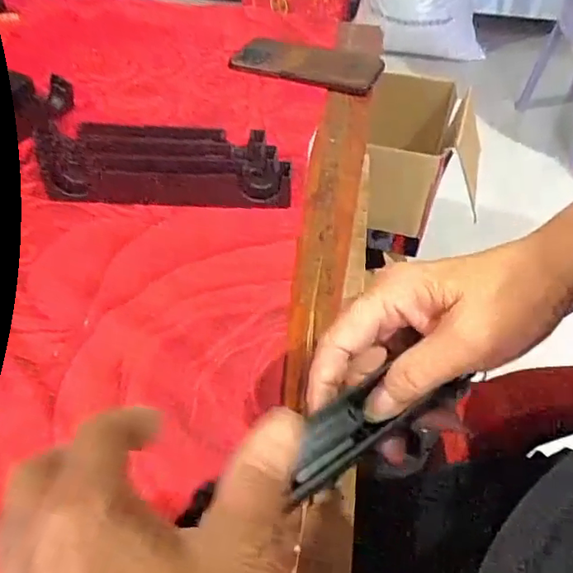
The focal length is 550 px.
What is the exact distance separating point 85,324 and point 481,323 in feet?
0.803

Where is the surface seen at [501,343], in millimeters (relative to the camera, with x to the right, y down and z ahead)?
(93, 24, 239)

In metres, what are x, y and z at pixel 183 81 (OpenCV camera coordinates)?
(-0.112, -0.223, 0.602)

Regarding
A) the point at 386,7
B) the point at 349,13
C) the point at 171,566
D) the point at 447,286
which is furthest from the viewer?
the point at 349,13

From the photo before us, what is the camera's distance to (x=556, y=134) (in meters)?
1.512

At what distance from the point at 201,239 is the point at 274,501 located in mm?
271

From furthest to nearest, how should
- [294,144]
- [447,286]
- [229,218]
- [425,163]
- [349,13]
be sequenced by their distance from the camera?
[349,13]
[425,163]
[294,144]
[229,218]
[447,286]

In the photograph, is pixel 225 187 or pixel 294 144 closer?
pixel 225 187

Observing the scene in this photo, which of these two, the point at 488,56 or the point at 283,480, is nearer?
the point at 283,480

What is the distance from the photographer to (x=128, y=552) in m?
0.150

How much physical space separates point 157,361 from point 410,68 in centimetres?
158.4

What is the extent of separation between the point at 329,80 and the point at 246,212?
23.8 cm

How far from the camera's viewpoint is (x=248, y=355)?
1.139 feet

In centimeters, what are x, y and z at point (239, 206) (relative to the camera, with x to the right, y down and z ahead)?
(-3.8, -6.4, 44.6)

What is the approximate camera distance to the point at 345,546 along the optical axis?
0.288 metres

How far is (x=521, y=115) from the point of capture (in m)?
1.550

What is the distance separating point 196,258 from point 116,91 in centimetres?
26.8

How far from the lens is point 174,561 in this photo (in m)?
0.151

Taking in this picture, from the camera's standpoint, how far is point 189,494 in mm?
286

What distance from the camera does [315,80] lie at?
0.598 metres

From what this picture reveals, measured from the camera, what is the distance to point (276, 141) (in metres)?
0.515

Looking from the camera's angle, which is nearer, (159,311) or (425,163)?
(159,311)

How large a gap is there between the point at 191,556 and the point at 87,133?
40.3cm
